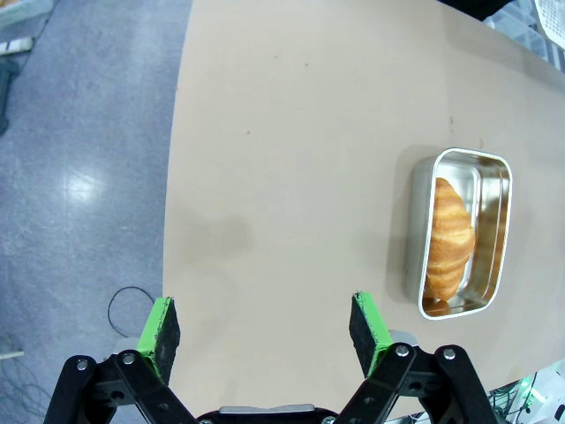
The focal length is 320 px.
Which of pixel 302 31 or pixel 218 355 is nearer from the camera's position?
pixel 302 31

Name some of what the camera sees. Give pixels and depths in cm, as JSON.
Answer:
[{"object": "grey floor", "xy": [79, 158], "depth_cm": 110.5}]

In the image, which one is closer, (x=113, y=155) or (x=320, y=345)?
(x=320, y=345)

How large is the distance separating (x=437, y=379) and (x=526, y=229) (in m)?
0.448

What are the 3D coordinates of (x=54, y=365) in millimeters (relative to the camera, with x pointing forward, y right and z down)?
(1212, -1105, 731)

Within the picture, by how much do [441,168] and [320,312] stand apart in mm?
223

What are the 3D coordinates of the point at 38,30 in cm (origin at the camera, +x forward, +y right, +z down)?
(98.1, -108.0, -85.7)

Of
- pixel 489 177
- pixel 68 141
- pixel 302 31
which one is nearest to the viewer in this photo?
pixel 302 31

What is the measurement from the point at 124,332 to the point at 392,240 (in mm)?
1269

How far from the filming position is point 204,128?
0.308 metres

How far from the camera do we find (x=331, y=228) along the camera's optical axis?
34.2 centimetres

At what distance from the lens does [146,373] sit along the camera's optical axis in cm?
8.4

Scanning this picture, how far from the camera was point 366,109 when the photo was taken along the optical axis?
328 millimetres

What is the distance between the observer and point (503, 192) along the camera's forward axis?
0.317 meters

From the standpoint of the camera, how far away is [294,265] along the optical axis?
342mm

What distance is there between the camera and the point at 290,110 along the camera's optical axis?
1.043 feet

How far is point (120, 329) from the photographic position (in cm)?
122.6

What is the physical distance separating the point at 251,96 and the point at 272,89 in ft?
0.076
